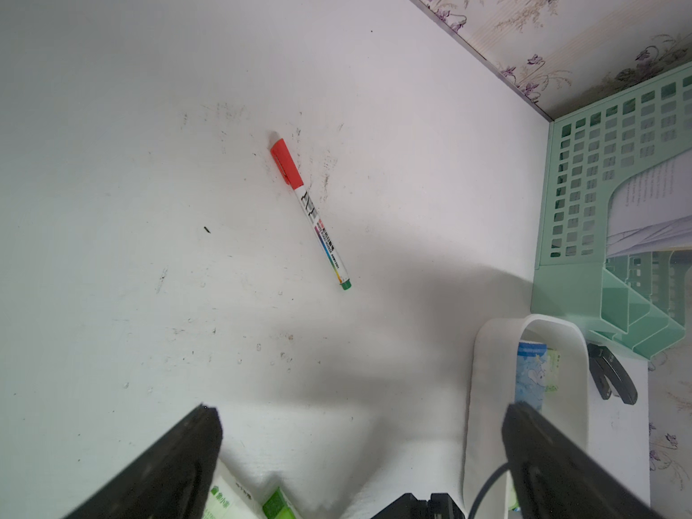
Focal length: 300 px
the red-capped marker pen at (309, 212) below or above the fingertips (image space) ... Above.
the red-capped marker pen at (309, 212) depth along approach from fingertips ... 200 mm.
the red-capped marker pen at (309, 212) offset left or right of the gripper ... Left 50 mm.
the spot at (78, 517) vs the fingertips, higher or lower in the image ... Lower.
